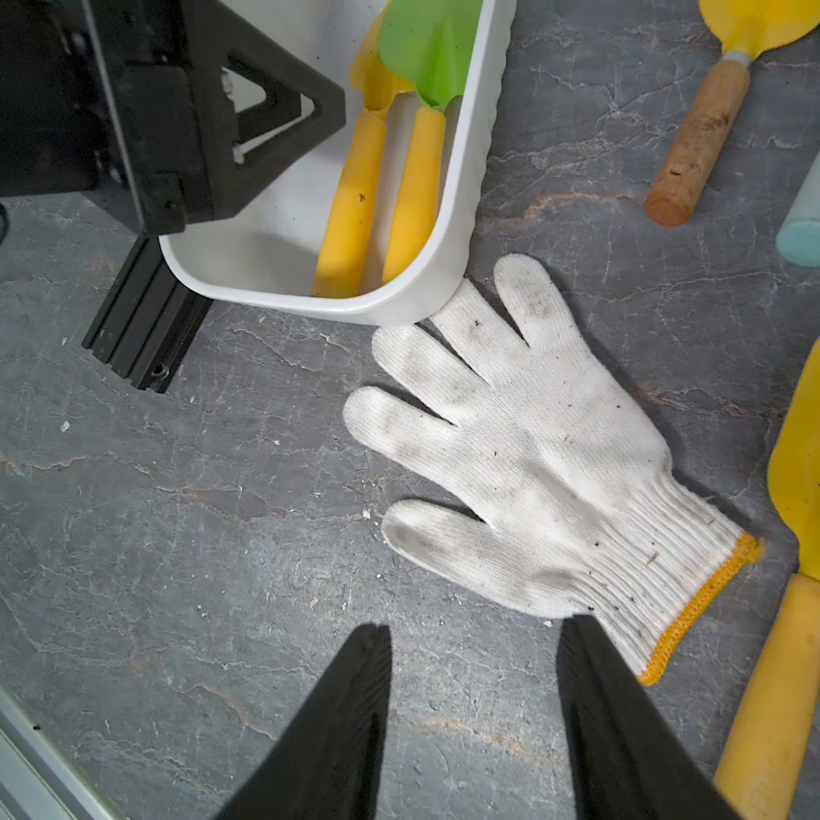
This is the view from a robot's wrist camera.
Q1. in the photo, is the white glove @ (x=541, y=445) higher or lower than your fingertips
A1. Higher

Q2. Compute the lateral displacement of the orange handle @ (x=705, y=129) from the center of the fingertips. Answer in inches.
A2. Right: 4.3 inches

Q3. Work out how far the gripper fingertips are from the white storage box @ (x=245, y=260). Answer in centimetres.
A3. ~27.0 centimetres

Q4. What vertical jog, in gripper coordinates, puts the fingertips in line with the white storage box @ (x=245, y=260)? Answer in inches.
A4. Up: 1.2 inches

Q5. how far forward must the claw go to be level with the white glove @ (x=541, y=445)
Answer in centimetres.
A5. ~14.0 centimetres

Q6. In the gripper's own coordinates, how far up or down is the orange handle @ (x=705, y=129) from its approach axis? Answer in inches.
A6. Up: 3.8 inches

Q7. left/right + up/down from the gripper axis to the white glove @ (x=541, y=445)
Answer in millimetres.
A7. Right: 33 millimetres, down: 39 millimetres

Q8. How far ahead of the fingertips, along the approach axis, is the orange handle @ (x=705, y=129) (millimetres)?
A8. ~188 millimetres

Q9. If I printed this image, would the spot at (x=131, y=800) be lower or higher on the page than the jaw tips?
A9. Lower

